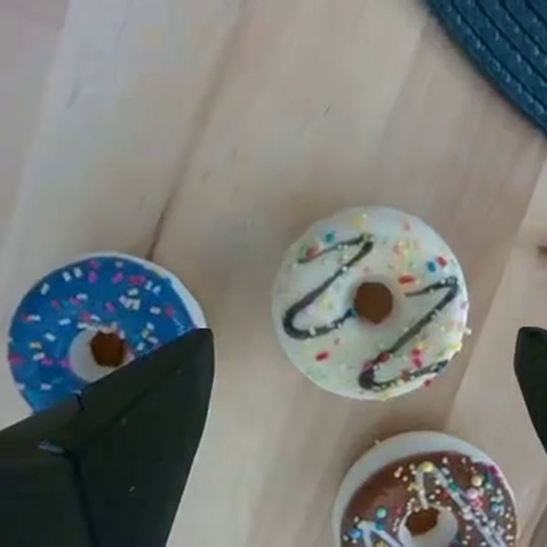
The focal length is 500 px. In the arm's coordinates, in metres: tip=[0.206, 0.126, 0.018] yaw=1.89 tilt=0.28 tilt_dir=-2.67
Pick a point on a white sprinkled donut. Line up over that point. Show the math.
White sprinkled donut: pixel (371, 294)
Going straight down, the gripper lands at: (376, 346)
Offset right in the image ≈ -0.001 m
Offset up in the image ≈ 0.012 m
Image right, in the arm's axes = (cos(yaw), sin(yaw)) = (cos(1.89), sin(1.89)) = (-0.314, 0.949)
Image up, in the arm's axes = (-sin(yaw), cos(yaw)) = (-0.949, -0.314)
Move = offset right * image right + offset up * image up = -0.001 * (-0.314, 0.949) + 0.012 * (-0.949, -0.314) = (-0.011, -0.005) m
Goal = tip + move = (0.206, 0.126) + (-0.011, -0.005) = (0.195, 0.121) m
Distance to move = sqrt((-0.011)^2 + (-0.005)^2) = 0.012 m
Already lined up (within 0.02 m)? 0.012 < 0.02, so yes
